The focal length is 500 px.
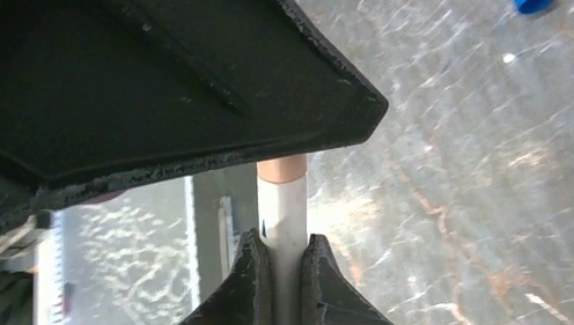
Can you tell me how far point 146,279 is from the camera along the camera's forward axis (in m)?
0.483

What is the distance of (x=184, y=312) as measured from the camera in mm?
423

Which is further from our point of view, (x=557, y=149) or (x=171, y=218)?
(x=171, y=218)

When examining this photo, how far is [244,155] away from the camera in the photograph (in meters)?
0.109

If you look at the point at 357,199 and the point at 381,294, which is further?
the point at 357,199

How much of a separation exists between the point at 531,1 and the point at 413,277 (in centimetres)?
14.3

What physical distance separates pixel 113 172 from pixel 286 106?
0.132 feet

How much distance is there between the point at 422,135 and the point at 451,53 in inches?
1.74

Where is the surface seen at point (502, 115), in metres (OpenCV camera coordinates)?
(0.101, -0.022, 0.233)

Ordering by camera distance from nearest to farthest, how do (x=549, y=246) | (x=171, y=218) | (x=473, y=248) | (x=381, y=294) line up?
(x=549, y=246) < (x=473, y=248) < (x=381, y=294) < (x=171, y=218)

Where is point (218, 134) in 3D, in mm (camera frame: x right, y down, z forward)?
(-14, -6, 104)

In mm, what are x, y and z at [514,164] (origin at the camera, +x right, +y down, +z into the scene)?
(104, 1, 226)

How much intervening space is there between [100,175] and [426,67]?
215 mm

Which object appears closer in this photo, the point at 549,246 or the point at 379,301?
the point at 549,246

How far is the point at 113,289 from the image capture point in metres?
0.537

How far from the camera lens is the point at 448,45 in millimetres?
260

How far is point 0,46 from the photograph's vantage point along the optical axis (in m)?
0.078

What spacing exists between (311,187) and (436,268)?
0.103 meters

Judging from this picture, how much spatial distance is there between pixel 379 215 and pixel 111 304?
0.377 metres

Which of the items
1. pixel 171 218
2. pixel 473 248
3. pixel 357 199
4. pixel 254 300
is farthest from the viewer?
pixel 171 218

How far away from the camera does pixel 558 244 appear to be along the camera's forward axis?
0.679 feet

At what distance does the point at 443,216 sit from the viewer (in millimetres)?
250

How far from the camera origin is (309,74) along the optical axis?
0.115 metres
